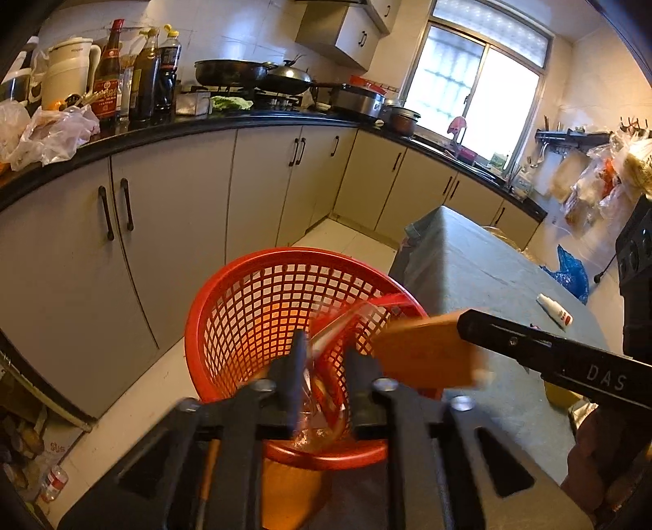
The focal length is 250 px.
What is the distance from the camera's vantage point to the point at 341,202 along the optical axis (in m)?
1.828

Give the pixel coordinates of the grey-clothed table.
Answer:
(469, 265)

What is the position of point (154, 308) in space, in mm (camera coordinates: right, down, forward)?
(-519, 116, 633)

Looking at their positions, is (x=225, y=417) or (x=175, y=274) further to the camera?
(x=175, y=274)

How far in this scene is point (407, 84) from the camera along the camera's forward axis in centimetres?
164.3

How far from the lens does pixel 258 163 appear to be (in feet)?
2.609

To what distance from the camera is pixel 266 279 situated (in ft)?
0.847

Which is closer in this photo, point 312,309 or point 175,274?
point 312,309

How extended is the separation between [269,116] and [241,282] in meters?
0.702

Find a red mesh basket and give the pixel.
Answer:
(261, 310)

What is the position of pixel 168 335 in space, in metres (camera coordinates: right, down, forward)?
(-0.553, 0.230, 0.742)

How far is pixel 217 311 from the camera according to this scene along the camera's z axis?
7.78 inches

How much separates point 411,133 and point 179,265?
1.862 meters

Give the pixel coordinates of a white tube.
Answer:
[554,312]

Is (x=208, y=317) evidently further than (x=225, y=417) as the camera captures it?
Yes

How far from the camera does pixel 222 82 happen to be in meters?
0.657

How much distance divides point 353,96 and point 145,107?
1.403 meters

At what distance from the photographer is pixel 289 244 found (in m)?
1.452

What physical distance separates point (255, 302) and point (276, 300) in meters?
0.025

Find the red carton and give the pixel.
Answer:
(326, 338)

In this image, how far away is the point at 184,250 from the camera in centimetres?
66.7
